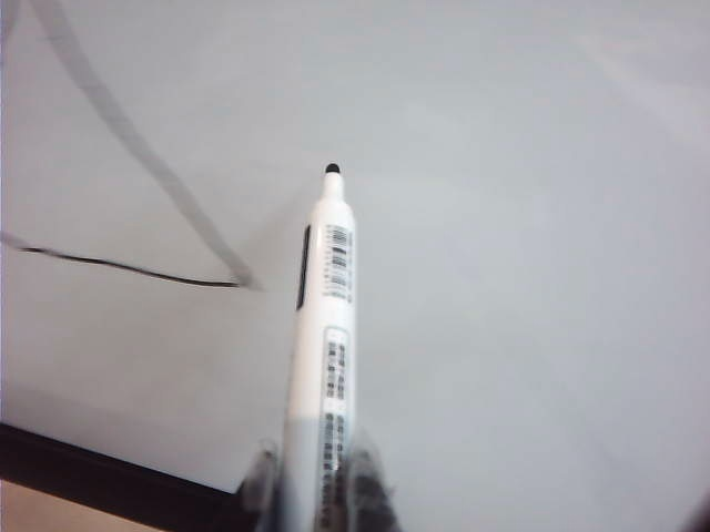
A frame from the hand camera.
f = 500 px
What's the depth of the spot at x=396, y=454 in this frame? ~30.0cm
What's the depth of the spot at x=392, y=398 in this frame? ~28.6cm
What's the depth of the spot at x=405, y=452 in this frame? ~29.7cm
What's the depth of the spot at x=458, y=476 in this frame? ~29.4cm
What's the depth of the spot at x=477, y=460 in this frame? ~28.7cm
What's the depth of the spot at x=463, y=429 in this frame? ~28.3cm
